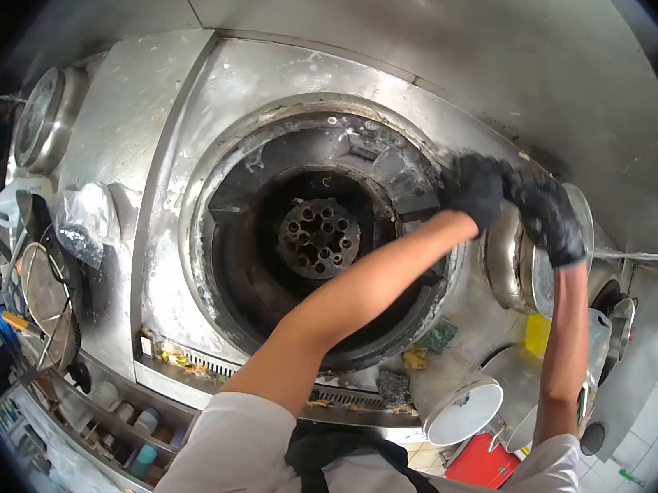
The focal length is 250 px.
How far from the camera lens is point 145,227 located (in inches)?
18.06

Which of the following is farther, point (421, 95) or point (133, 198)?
point (421, 95)

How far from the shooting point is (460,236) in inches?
10.61

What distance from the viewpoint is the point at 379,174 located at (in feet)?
1.394

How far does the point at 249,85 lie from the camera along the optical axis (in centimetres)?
44.6

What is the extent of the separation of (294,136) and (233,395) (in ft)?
1.102

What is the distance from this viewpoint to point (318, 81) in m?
0.459

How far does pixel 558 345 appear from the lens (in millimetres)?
220

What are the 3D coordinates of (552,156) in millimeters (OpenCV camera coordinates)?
(598, -254, 447)

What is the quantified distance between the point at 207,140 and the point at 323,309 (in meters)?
0.441

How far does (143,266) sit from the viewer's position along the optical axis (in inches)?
18.83

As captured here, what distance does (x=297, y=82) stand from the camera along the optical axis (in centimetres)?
45.5

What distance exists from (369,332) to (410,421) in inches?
17.61

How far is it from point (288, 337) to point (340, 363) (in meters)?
0.238

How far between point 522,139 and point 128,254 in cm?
98.6

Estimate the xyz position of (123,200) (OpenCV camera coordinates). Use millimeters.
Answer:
(-446, -102, 406)

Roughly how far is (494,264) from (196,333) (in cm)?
72.9

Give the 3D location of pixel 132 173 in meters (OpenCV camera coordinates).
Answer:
(-0.416, -0.155, 0.397)

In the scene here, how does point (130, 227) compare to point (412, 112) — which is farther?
point (412, 112)

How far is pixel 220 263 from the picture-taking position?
14.34 inches
